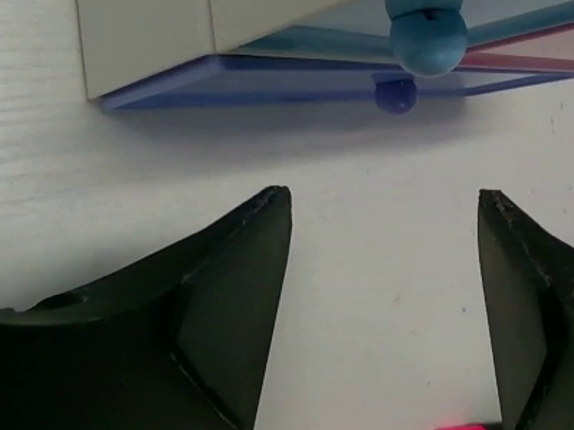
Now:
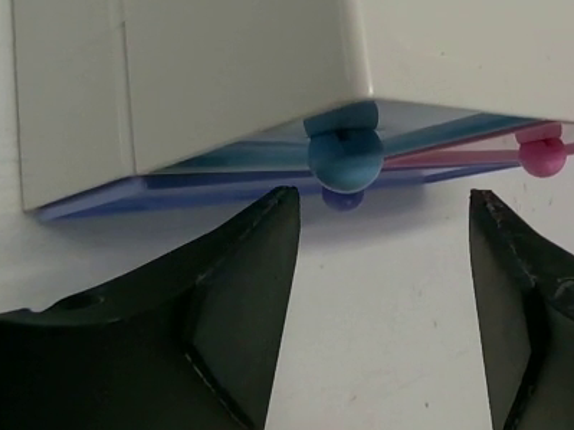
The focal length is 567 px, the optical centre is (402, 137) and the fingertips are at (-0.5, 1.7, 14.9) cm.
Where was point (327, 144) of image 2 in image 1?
[413, 24]
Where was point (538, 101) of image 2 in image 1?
out of view
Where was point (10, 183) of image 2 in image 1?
[73, 71]
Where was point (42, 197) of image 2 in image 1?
[106, 85]
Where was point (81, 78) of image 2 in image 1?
out of view
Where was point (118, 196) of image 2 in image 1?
[191, 79]
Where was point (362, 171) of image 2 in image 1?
[447, 54]
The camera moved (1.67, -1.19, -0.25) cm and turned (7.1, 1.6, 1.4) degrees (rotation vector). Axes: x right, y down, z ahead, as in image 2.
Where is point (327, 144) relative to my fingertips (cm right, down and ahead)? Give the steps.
In image 1: (413, 24)
Lens distortion: small
Without the rotation = (413, 24) rotated by (-7.1, -1.6, -1.4) degrees = (395, 96)
Disparity in x = 395 − 327 = 68 px
Pixels from centre = 395 − 402 = -7 px
Depth = (focal length × move right − pixels from centre × move ahead) ÷ disparity = (567 × 1.67 − (-7) × (-0.25)) ÷ 68 = (946.89 − 1.75) ÷ 68 = 945.14 ÷ 68 = 13.9 cm
Right of the camera = (x − centre x) × depth ÷ focal length = (327 − 402) × 13.9 ÷ 567 = -1.8 cm
Down from the camera = (y − centre y) × depth ÷ focal length = (144 − 137) × 13.9 ÷ 567 = 0.2 cm
From the fingertips = (right, down, depth) − fingertips = (-1.8, 0.2, 13.9) − (-0.5, 1.7, 14.9) = (-1.3, -1.5, -1.0) cm
Between the fingers? maybe
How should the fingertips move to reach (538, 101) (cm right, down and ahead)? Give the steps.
In image 1: out of view, so can't triangulate
Estimated depth ≈ 14.9 cm
Right of the camera = (x − centre x) × depth ÷ focal length = (538 − 402) × 14.9 ÷ 567 = 3.6 cm
Down from the camera = (y − centre y) × depth ÷ focal length = (101 − 137) × 14.9 ÷ 567 = -0.9 cm
From the fingertips = (right, down, depth) − fingertips = (3.6, -0.9, 14.9) − (-0.5, 1.7, 14.9) = (4.1, -2.6, 0.0) cm
Between the fingers? no
